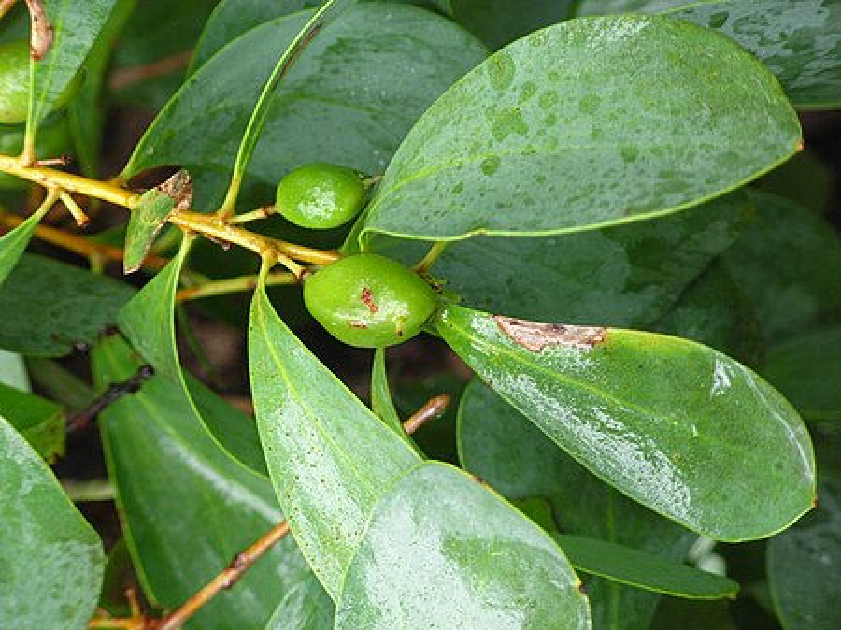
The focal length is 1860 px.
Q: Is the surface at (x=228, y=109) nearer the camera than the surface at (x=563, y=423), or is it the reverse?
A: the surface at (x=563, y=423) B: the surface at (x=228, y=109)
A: A
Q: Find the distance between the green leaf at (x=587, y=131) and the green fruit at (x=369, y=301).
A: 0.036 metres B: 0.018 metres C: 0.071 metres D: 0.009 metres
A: A
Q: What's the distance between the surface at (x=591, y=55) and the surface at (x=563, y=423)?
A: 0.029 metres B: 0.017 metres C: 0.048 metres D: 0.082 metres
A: C
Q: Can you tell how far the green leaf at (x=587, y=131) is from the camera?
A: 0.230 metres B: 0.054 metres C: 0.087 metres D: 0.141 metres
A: A
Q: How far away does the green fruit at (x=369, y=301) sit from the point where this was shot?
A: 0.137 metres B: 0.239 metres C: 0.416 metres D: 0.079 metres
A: B
